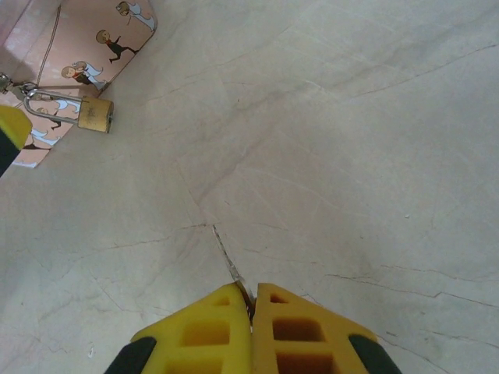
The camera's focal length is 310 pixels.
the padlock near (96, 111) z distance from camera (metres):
0.278
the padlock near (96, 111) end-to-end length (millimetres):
80
